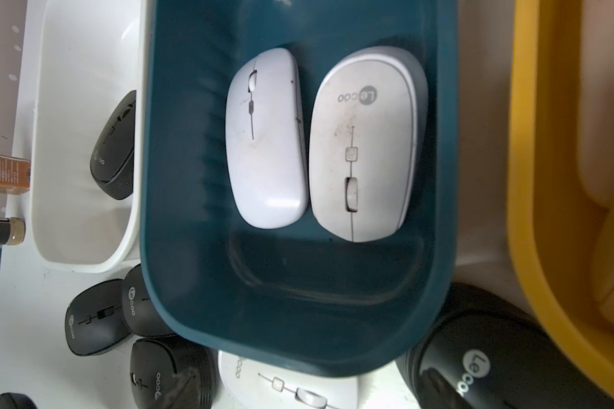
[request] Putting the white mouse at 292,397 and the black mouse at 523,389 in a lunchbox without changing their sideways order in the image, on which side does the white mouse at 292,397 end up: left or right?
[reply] Left
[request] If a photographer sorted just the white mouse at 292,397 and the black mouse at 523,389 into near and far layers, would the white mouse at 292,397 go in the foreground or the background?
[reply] The background
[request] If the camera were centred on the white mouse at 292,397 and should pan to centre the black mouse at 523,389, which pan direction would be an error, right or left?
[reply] Left
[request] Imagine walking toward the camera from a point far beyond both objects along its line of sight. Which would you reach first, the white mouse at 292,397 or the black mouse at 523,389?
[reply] The white mouse
